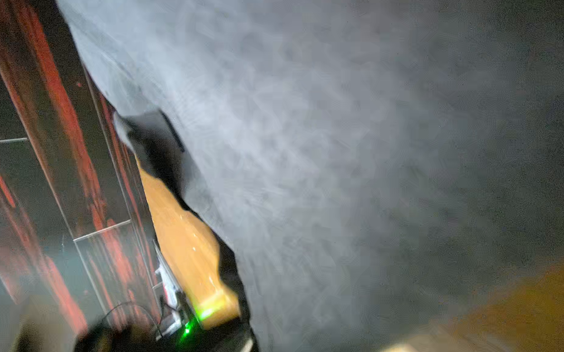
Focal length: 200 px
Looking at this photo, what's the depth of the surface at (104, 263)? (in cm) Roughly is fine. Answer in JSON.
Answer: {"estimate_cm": 56}
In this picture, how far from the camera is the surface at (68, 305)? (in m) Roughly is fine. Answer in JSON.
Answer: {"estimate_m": 0.53}
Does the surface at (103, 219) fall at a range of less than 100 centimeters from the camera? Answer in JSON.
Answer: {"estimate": true}
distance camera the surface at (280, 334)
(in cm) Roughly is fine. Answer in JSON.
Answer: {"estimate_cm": 6}
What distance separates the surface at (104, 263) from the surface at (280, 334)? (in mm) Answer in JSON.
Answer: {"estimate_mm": 717}
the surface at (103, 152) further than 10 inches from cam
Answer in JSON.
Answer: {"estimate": true}
